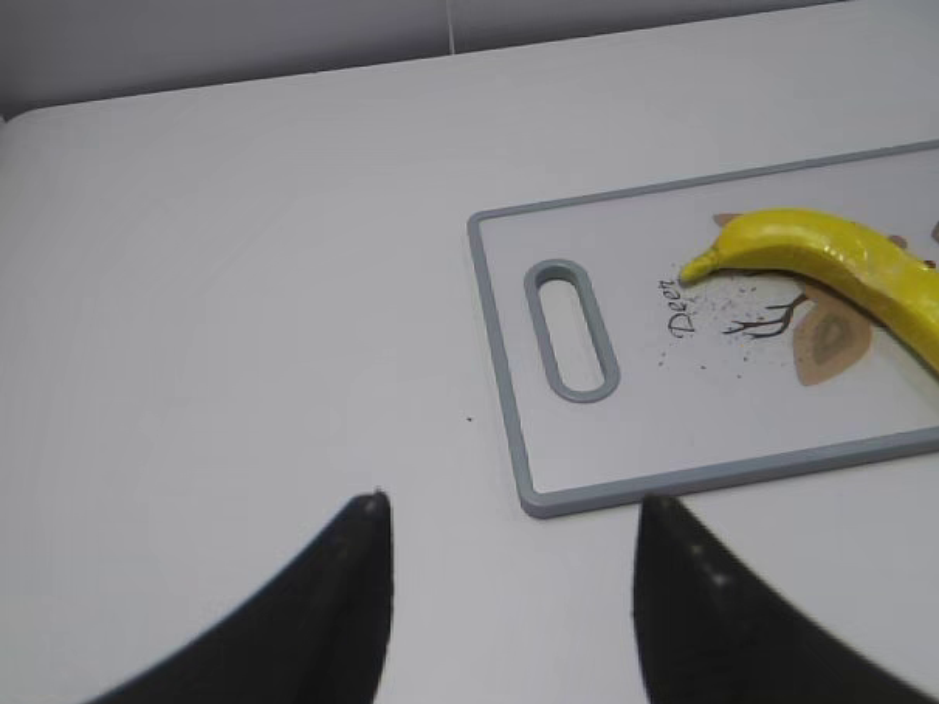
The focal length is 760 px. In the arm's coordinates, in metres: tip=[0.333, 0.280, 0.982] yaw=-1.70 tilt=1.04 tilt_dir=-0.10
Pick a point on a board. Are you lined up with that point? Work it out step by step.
Board: pixel (651, 483)
Going straight down, the gripper lands: below the picture
Gap right in the picture ~ 0.060 m
Gap up in the picture ~ 0.136 m
Picture right, in the arm's axes = (cos(yaw), sin(yaw)) = (cos(-1.70), sin(-1.70)) = (-0.129, -0.992)
Picture up, in the arm's axes = (-sin(yaw), cos(yaw)) = (0.992, -0.129)
Move = gap right * picture right + gap up * picture up = 0.060 * (-0.129, -0.992) + 0.136 * (0.992, -0.129) = (0.127, -0.077) m
Target = tip + move = (0.333, 0.280) + (0.127, -0.077) = (0.460, 0.203) m
Length of the move = sqrt(0.127**2 + (-0.077)**2) = 0.149 m
Lined up (within 0.02 m)? 0.149 >= 0.02, so no
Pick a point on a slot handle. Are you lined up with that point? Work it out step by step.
Slot handle: pixel (572, 329)
Going straight down, the gripper lands: below the picture
Gap right in the picture ~ 0.027 m
Gap up in the picture ~ 0.242 m
Picture right, in the arm's axes = (cos(yaw), sin(yaw)) = (cos(-1.70), sin(-1.70)) = (-0.129, -0.992)
Picture up, in the arm's axes = (-sin(yaw), cos(yaw)) = (0.992, -0.129)
Move = gap right * picture right + gap up * picture up = 0.027 * (-0.129, -0.992) + 0.242 * (0.992, -0.129) = (0.237, -0.058) m
Target = tip + move = (0.333, 0.280) + (0.237, -0.058) = (0.570, 0.222) m
Length of the move = sqrt(0.237**2 + (-0.058)**2) = 0.244 m
Lined up (within 0.02 m)? 0.244 >= 0.02, so no
